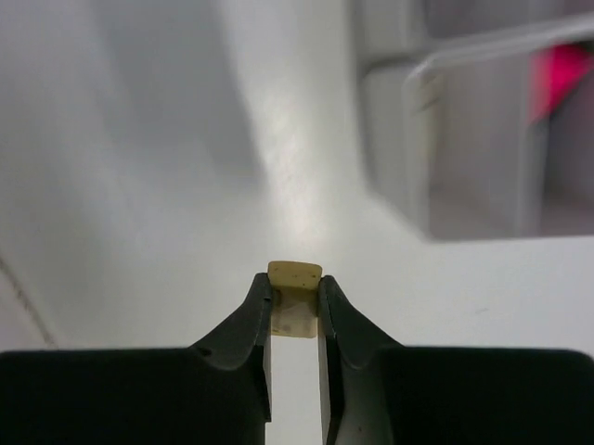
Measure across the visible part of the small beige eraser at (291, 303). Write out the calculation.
True size ~ 2.7 cm
Edge pixels: (289, 335), (295, 262)
Size in pixels = sqrt((295 - 289)**2 + (335 - 262)**2) = 73 px
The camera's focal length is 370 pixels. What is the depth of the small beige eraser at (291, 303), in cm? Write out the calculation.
Distance from the camera = focal length * true size / size in pixels = 370 * 2.7 / 73 = 13.7 cm
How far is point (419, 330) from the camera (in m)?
0.321
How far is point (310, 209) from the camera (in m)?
0.262
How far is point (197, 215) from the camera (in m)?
0.247
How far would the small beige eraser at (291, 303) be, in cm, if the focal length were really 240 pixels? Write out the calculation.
Distance from the camera = focal length * true size / size in pixels = 240 * 2.7 / 73 = 8.9 cm
